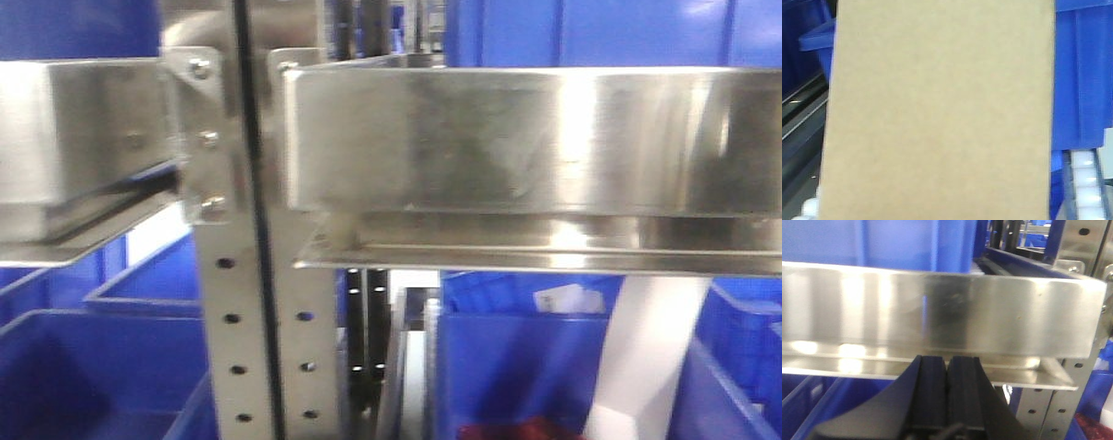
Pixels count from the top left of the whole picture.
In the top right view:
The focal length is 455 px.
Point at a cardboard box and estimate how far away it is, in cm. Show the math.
Position in the image: (935, 170)
Opposite edges: (821, 175), (1049, 183)
Span in the image = √((1049 − 821)² + (183 − 175)²) = 228 px
Actual span ≈ 4.5 cm
Distance from the camera = focal length × actual span / span in the image = 455 × 4.5 / 228 = 9.0 cm
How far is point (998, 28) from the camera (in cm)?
9.0
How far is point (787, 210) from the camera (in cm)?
58.7
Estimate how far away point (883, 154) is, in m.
0.087
